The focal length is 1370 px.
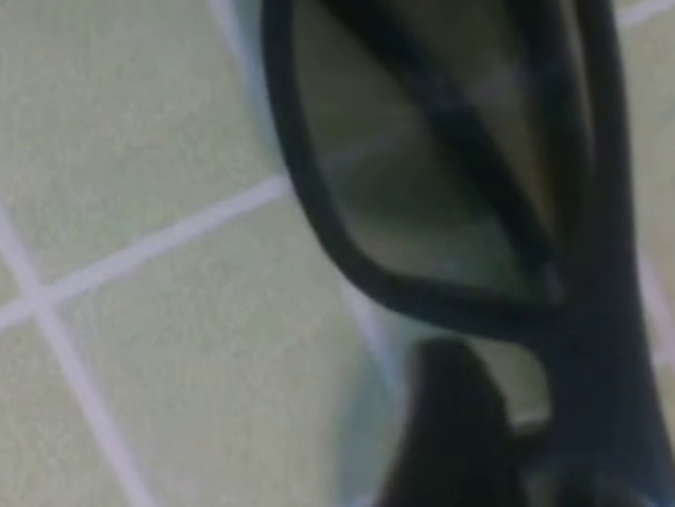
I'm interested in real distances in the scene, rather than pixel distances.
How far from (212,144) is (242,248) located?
1.5cm

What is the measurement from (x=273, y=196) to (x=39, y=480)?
1.99 inches

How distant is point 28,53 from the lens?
181 mm

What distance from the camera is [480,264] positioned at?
19.7 centimetres

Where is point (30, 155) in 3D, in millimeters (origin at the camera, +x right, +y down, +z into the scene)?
(-41, -13, 183)

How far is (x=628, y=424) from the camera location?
0.668 feet

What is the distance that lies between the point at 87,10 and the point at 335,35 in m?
0.034

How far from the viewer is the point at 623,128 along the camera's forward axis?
0.199 metres

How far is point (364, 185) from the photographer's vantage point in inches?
7.57

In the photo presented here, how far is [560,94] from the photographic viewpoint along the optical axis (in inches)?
7.70

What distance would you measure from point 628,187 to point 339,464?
0.057 m

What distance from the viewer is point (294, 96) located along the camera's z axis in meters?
0.188

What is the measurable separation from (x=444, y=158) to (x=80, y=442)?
0.064 meters

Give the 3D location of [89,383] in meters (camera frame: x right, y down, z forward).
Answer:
(-0.034, 0.018, 0.189)

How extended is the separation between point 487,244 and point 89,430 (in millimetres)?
62

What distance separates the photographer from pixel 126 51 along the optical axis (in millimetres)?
184

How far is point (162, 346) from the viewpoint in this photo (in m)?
0.191

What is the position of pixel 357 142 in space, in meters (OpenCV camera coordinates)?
(0.003, -0.015, 0.191)
